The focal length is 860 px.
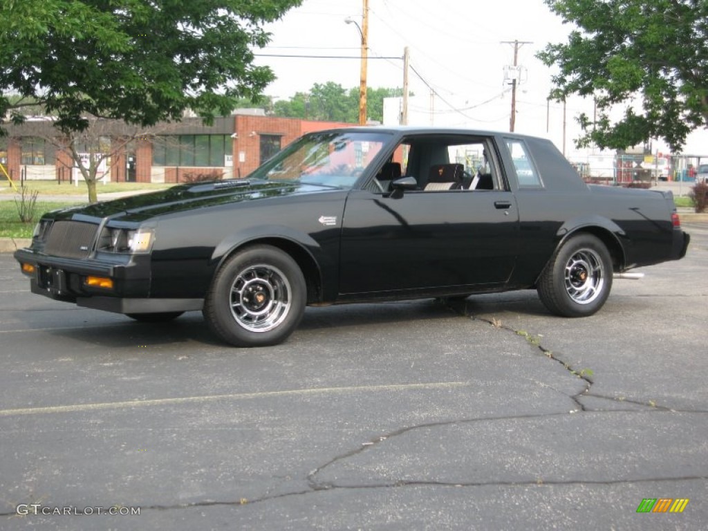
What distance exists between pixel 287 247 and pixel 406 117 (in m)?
31.1

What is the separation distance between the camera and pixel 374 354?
6266 mm

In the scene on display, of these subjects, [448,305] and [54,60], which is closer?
[448,305]

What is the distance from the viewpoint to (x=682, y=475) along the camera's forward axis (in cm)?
392

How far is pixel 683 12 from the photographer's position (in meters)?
26.4

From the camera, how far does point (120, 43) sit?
1370cm

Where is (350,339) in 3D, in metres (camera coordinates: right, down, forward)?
(-0.03, 0.58, 6.79)

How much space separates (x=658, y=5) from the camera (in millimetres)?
26234

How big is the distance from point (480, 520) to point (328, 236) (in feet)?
11.0

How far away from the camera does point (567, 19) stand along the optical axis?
28.3 metres

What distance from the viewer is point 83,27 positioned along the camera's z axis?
43.9 feet

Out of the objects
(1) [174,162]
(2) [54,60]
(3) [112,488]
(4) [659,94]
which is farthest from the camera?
(1) [174,162]

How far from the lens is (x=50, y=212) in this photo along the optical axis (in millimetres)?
6777

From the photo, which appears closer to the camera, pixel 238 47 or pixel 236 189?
pixel 236 189

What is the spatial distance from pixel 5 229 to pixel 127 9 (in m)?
4.87

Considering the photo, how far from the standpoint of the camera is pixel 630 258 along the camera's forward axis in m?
8.06

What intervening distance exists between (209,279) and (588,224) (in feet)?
11.7

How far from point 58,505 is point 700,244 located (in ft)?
52.6

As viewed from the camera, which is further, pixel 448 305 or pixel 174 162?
pixel 174 162

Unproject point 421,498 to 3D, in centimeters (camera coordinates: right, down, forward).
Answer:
(28, 96, 358)

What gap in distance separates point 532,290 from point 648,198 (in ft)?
6.66

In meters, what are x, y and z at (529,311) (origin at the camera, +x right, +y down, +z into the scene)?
(1.68, 0.44, 8.27)

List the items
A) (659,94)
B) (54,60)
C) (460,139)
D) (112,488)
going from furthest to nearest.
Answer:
(659,94)
(54,60)
(460,139)
(112,488)
